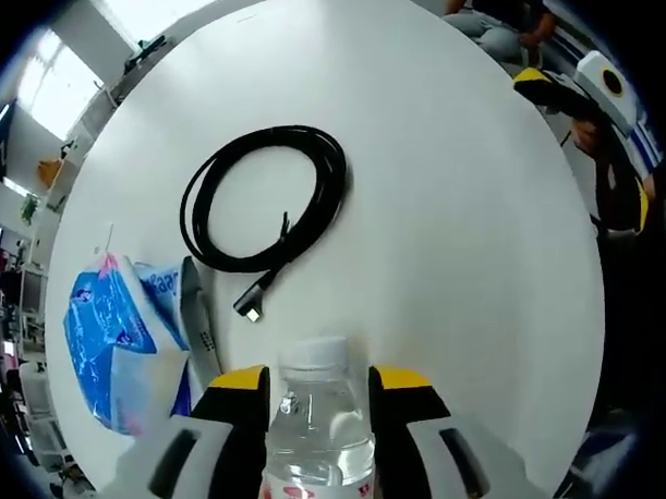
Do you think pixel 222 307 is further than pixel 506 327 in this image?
Yes

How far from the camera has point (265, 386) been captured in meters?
0.086

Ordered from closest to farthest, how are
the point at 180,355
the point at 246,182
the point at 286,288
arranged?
1. the point at 180,355
2. the point at 286,288
3. the point at 246,182

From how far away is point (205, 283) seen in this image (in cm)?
15.8

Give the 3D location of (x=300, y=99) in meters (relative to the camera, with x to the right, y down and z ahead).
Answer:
(-0.033, -0.159, 0.206)

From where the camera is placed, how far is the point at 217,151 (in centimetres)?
18.1

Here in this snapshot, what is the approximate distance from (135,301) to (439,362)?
0.198 meters

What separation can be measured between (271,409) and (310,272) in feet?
0.318

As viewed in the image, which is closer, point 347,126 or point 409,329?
point 409,329

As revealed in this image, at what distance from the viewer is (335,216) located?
6.16 inches

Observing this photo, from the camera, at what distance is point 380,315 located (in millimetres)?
133

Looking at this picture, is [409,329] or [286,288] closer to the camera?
[409,329]

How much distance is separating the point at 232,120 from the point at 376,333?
0.844ft

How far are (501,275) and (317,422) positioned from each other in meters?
0.151

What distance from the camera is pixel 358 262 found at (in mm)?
145

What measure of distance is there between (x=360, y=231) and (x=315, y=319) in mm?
63

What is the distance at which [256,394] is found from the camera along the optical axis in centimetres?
7.6

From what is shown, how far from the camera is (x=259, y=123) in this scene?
0.204m

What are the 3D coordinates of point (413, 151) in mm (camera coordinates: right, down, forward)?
(64, -77, 163)

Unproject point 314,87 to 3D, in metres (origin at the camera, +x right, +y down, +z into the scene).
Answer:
(-0.018, -0.179, 0.210)

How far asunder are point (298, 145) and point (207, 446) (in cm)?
19.4

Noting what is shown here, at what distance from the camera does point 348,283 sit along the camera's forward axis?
0.142 m

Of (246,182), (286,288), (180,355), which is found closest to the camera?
(180,355)
